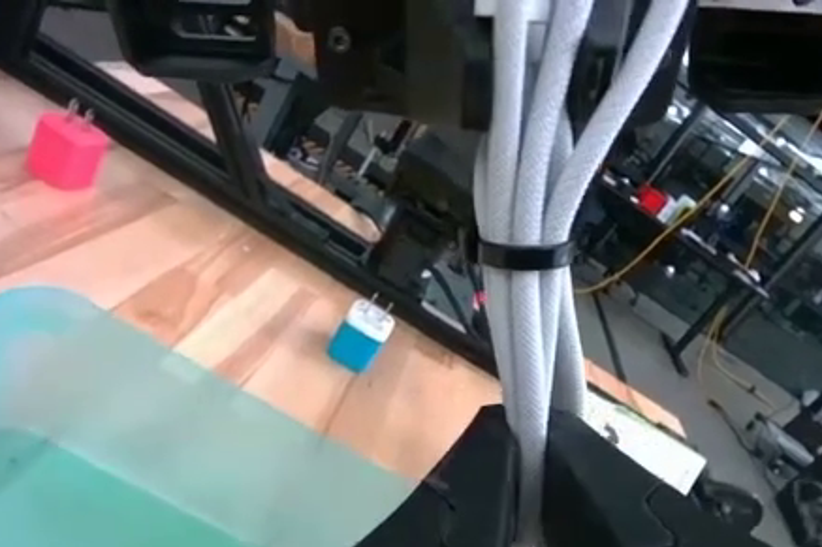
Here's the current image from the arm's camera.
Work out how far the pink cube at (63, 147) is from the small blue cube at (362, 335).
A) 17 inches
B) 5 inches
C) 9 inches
C) 9 inches

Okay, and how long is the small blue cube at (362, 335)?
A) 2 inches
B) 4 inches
A) 2 inches

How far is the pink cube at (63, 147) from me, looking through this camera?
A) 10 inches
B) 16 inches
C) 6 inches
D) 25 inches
B) 16 inches

